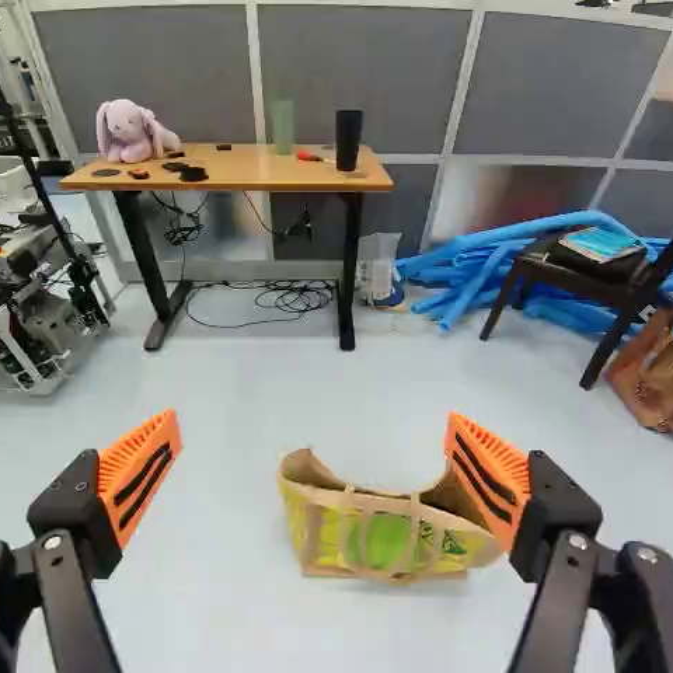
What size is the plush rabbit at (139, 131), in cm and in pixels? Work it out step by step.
True size ≈ 24.8 cm
Opposite edges: (97, 131), (170, 131)
Size in the image = 170 - 97 = 73 px
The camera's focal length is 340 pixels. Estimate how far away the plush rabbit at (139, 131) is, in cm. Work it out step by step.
Depth = focal length × true size / size in the image = 340 × 24.8 / 73 = 115.5 cm
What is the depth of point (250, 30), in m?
1.201
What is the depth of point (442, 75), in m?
1.296
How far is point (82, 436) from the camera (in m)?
1.150
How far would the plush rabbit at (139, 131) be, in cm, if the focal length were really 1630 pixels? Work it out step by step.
Depth = focal length × true size / size in the image = 1630 × 24.8 / 73 = 553.8 cm
